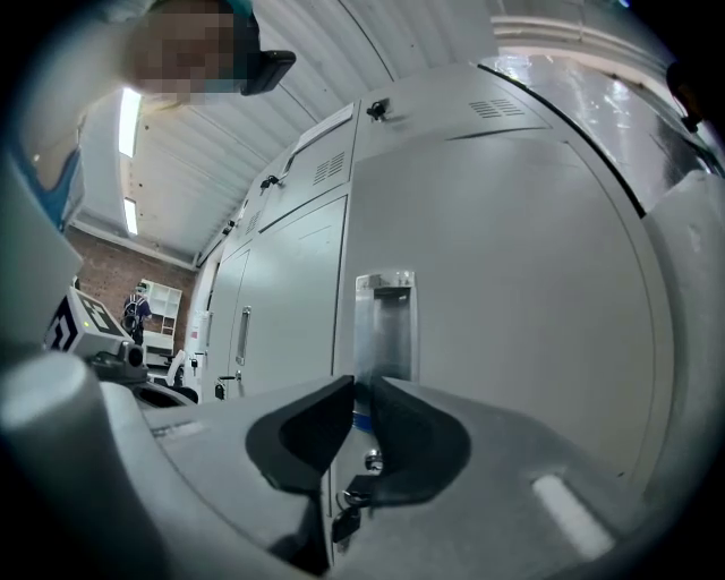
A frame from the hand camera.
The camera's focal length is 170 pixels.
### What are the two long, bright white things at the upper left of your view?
Ceiling lights

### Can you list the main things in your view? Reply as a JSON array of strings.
["grey lockers", "recessed metal handle", "keys in locks", "black gripper fingertips", "ceiling lights", "brick wall", "white shelving", "person with a backpack", "person with a blurred face"]

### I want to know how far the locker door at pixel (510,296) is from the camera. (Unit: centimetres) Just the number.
10.0

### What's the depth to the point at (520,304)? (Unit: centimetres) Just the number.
9.5

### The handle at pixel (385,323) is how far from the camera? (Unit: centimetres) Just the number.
11.8

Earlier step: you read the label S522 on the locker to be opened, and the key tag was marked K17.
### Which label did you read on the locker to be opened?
S522

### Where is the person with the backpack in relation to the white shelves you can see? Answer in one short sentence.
The person is in front of the white shelves, on their left side.

